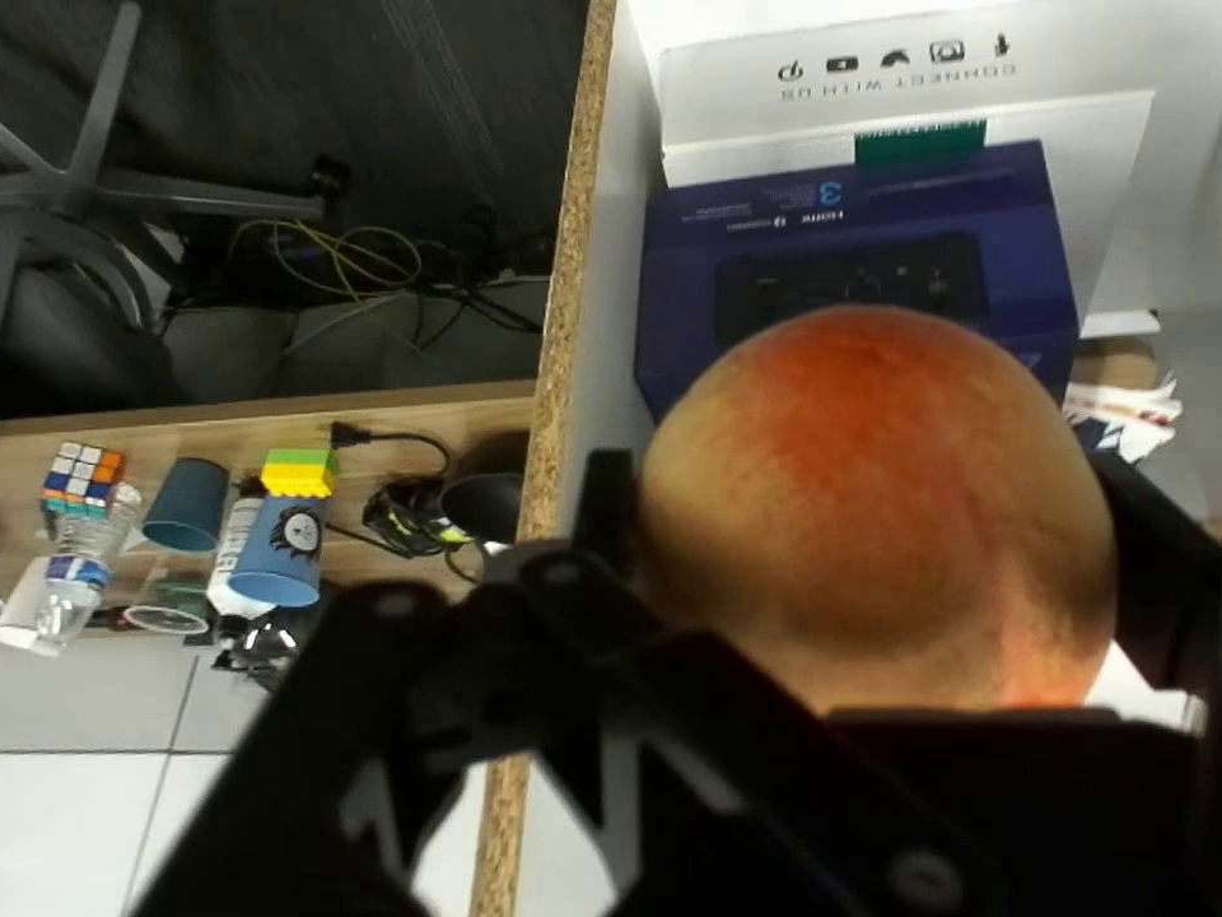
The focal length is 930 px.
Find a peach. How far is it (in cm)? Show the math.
Position in the image: (875, 526)
Opposite edges: (639, 511), (1104, 504)
Size in the image = sqrt((1104 - 639)^2 + (511 - 504)^2) = 465 px
Physical size ≈ 7.0 cm
Distance = focal length * physical size / size in the image = 930 * 7.0 / 465 = 14.0 cm
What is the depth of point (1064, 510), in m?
0.13
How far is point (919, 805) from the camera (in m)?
0.07
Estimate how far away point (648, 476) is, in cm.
14.7
